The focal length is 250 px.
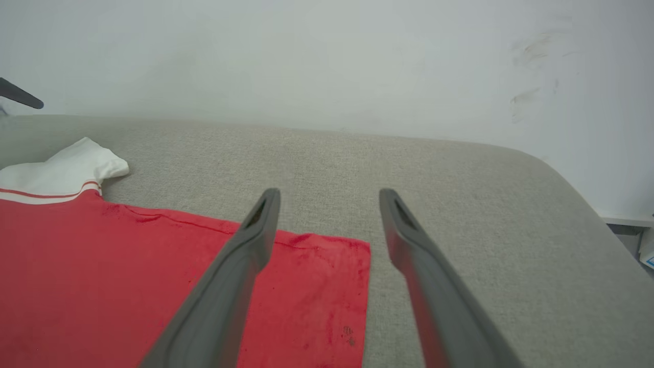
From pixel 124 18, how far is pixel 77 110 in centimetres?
34.9

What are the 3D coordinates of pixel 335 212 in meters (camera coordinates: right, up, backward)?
(0.010, -0.032, -0.254)

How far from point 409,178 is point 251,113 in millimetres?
427

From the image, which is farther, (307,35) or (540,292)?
(307,35)

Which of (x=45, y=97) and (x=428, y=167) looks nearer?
(x=428, y=167)

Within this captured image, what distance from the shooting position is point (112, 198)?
0.26 meters

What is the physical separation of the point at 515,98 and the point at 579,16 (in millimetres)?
152

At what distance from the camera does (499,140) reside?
53.9cm

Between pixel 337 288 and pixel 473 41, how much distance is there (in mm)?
478

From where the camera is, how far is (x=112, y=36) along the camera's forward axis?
521 mm

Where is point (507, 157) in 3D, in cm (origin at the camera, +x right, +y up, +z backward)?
(26.8, 3.5, -36.3)

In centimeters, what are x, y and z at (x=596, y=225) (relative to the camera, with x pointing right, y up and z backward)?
(29.8, -4.9, -26.1)

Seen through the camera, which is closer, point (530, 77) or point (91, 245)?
point (91, 245)

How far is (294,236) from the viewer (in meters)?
0.22

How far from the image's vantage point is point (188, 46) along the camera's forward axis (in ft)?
1.68

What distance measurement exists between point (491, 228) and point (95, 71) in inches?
33.68

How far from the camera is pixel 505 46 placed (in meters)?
0.43

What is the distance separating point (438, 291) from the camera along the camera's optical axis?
6.5cm

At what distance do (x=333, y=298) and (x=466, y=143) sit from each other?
0.33m

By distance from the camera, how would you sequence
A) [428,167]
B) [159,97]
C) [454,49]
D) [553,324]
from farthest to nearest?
1. [159,97]
2. [454,49]
3. [428,167]
4. [553,324]

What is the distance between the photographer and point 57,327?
168 mm

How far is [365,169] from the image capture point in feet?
1.02

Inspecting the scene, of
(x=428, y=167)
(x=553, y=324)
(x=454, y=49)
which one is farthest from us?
(x=454, y=49)
